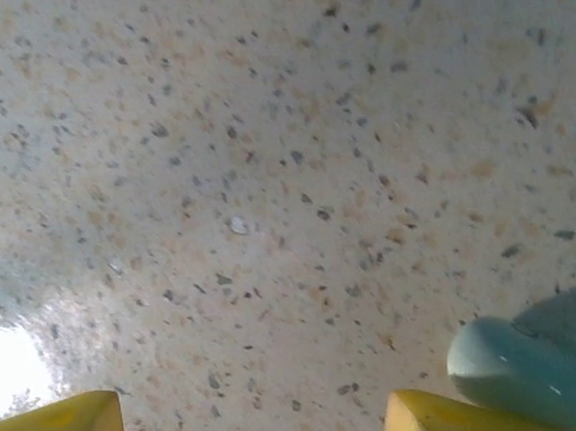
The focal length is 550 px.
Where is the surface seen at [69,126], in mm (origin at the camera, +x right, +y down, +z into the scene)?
(-59, -24, 143)

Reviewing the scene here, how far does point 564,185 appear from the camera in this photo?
0.09 m

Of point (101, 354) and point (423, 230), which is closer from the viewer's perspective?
point (423, 230)

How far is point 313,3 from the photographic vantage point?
0.342 ft

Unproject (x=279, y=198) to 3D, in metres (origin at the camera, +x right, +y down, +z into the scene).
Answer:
(-0.002, -0.004, 0.113)

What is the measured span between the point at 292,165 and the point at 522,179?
0.138ft

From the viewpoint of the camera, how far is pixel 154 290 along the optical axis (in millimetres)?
135

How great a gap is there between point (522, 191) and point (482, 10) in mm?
30

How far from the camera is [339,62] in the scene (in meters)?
0.10

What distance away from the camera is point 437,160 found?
97mm

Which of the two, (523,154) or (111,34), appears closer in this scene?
(523,154)

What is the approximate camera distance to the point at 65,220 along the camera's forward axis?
149 mm

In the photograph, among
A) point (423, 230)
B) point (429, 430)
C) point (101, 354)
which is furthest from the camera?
point (101, 354)

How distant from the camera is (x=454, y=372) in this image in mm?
99

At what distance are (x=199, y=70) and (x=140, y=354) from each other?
74 mm

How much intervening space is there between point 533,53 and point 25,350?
15.9 centimetres

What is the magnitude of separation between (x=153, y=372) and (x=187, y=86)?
73 mm

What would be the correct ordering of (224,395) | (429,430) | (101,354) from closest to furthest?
(429,430) < (224,395) < (101,354)

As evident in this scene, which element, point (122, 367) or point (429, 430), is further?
point (122, 367)

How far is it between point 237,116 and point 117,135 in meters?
0.04

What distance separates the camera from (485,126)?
92 mm

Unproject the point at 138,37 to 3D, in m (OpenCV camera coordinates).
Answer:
(-0.035, -0.042, 0.127)

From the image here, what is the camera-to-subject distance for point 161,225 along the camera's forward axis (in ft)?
0.43
